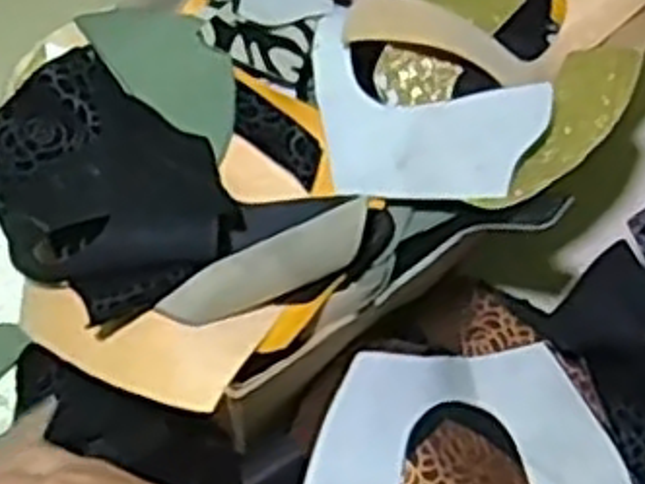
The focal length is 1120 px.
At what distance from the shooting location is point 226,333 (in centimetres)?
50.3

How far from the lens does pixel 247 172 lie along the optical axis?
1.751 ft

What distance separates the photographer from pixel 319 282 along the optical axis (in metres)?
0.513

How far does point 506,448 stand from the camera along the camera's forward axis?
1.882 feet

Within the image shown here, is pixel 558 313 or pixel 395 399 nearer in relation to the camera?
pixel 395 399

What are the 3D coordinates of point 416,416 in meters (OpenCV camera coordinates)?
(0.046, 0.086, 0.555)

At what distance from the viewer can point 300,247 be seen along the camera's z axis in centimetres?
49.6

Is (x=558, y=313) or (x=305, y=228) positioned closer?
(x=305, y=228)

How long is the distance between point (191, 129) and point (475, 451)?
21.3cm

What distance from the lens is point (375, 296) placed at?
509 millimetres

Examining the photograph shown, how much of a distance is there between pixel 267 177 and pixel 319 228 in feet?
0.169

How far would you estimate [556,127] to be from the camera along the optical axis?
0.540m

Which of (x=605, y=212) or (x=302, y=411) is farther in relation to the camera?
(x=605, y=212)

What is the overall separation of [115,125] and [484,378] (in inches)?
8.98

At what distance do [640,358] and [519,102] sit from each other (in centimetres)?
16.5

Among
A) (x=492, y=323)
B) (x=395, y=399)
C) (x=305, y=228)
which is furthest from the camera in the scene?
(x=492, y=323)

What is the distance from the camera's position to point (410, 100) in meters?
0.532

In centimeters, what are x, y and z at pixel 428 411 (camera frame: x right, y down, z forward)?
(5.2, 8.3, 55.8)

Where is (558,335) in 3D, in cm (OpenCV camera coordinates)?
(12.6, 5.0, 60.6)

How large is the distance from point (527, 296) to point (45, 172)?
0.274m

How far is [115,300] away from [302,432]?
0.389 feet

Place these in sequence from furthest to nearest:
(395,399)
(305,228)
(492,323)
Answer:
(492,323), (395,399), (305,228)

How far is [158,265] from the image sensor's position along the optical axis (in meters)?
0.489
